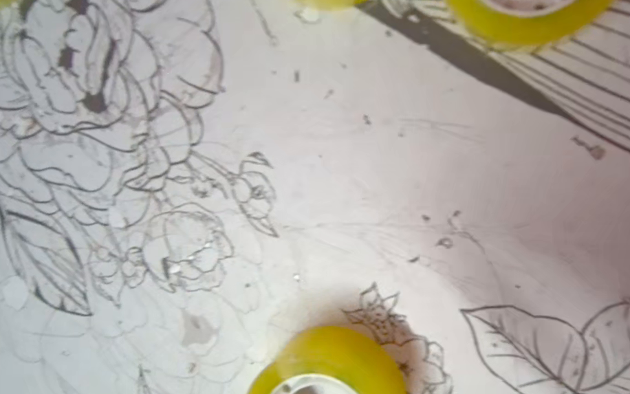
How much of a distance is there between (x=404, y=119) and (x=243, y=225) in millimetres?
61

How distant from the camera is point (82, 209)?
6.93 inches

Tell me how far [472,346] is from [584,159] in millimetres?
61

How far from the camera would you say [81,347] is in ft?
0.61

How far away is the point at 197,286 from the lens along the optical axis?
0.541 feet

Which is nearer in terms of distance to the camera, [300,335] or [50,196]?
[300,335]

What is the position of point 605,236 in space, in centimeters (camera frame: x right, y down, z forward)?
(8.1, 1.0, 11.6)

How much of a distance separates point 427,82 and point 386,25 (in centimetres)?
1.9

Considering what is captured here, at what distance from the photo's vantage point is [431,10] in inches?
5.00

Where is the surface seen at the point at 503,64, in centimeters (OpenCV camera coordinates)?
(5.2, -3.4, 12.1)

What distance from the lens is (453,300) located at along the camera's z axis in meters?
0.13

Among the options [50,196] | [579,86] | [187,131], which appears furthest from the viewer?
[50,196]

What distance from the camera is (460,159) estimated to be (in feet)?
0.42

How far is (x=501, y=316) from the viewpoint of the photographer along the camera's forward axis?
0.13m

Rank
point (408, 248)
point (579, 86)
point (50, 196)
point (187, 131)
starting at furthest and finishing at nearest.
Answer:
point (50, 196)
point (187, 131)
point (408, 248)
point (579, 86)

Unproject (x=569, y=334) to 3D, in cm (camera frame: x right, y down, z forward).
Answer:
(7.4, 3.8, 12.3)

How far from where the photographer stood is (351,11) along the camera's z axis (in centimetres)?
13.5

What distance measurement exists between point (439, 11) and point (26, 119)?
0.463 feet

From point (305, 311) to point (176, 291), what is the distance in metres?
0.04

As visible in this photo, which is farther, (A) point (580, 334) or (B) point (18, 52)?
(B) point (18, 52)

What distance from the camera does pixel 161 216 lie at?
6.53 inches

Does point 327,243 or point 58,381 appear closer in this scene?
point 327,243

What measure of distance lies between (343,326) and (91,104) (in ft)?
0.35
